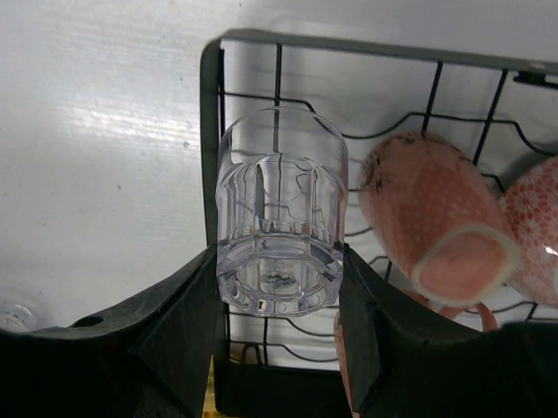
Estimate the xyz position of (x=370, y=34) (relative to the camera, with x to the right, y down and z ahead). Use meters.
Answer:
(0.054, -0.103, 0.213)

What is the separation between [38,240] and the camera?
0.989ft

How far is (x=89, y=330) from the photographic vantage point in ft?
0.217

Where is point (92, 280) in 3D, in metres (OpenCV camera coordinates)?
(-0.161, 0.062, 0.321)

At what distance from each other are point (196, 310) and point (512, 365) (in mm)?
82

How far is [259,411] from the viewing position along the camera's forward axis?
303mm

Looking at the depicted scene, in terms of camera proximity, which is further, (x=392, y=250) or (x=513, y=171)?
(x=513, y=171)

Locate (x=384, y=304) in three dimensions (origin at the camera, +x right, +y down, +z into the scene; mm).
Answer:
(25, 23, 85)

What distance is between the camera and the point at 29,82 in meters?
0.238

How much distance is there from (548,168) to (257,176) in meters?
0.191

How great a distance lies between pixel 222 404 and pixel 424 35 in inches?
12.12

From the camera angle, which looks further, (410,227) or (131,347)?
(410,227)

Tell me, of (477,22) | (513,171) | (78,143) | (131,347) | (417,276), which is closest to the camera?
(131,347)

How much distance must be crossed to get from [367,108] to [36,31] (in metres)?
0.203

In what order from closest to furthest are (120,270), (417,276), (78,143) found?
1. (417,276)
2. (78,143)
3. (120,270)

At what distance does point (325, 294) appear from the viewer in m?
0.138

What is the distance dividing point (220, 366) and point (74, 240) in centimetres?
15.8

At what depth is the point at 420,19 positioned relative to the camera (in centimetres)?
20.7

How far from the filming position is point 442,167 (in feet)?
0.581

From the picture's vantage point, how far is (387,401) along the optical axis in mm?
67

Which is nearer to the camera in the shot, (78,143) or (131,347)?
(131,347)

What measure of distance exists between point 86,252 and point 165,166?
111mm

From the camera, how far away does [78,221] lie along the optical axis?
11.42 inches
